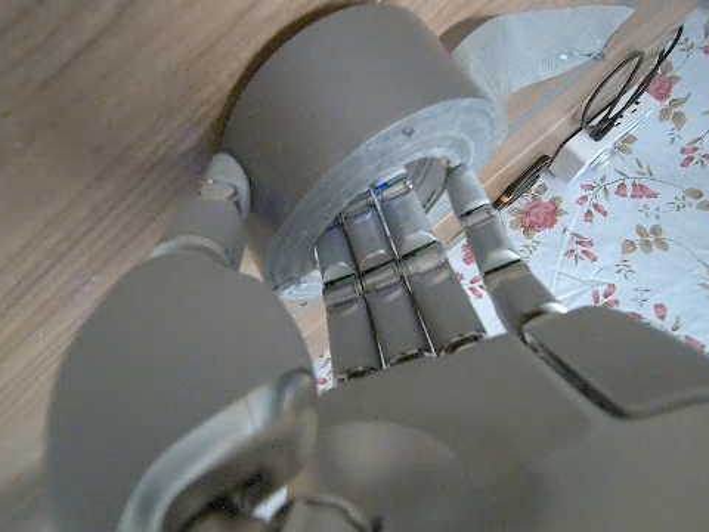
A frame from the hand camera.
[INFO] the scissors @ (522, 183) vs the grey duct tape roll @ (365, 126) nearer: The grey duct tape roll.
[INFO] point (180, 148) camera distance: 13.1 centimetres.
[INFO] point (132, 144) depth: 11.8 centimetres.
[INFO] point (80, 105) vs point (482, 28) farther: Point (482, 28).
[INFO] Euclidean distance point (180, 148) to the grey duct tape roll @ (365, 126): 7.6 centimetres.
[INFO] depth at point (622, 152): 52.9 centimetres.
